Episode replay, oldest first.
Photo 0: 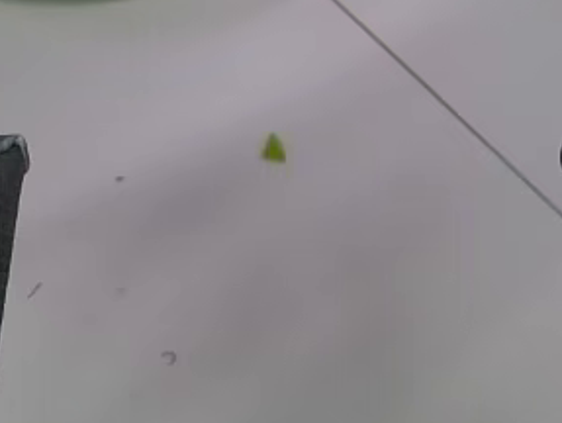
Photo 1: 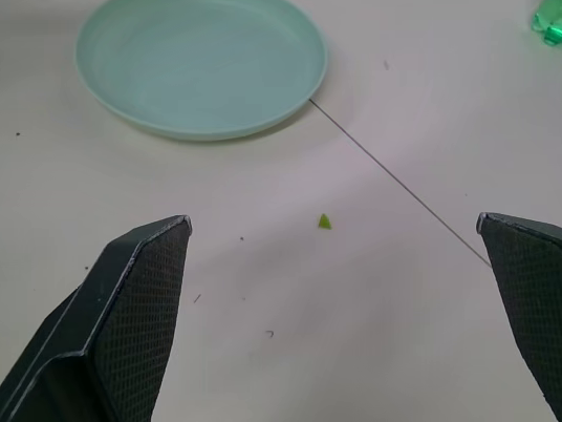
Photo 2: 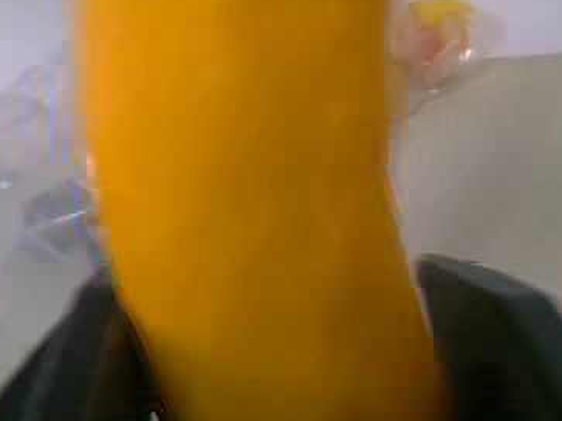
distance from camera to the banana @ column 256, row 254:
6 cm
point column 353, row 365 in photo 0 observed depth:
25 cm
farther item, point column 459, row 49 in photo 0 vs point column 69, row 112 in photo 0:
point column 459, row 49 in photo 0
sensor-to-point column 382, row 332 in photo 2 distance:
6 cm
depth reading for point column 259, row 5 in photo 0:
31 cm
